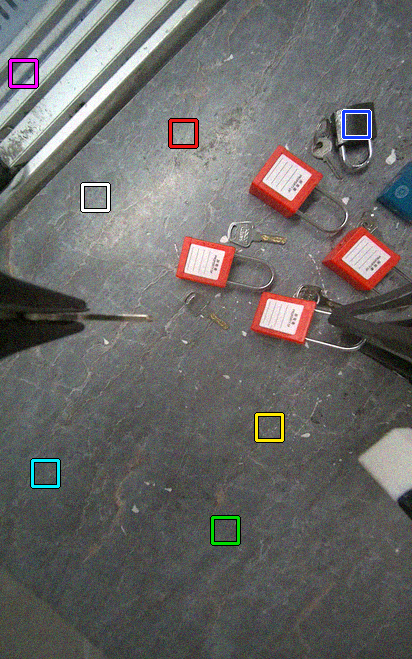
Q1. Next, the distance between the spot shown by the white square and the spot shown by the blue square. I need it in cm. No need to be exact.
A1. 23

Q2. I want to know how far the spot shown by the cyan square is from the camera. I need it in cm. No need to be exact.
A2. 28

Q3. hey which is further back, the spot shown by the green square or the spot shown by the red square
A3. spot shown by the green square

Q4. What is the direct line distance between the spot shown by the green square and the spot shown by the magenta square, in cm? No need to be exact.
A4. 52

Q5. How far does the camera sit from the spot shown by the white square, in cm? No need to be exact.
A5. 23

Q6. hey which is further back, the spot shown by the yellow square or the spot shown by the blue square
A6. spot shown by the yellow square

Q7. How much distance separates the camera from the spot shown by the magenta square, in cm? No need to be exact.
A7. 22

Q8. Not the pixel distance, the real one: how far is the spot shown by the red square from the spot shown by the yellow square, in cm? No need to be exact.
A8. 31

